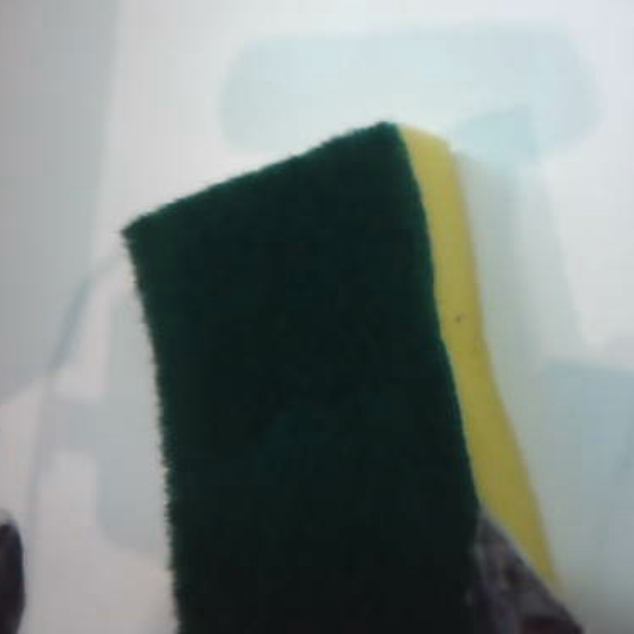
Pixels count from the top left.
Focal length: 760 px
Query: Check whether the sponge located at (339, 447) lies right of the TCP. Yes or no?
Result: yes
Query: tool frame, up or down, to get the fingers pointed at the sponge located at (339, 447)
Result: Go down.
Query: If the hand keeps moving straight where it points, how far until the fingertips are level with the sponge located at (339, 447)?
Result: The sponge located at (339, 447): 0.038 m.
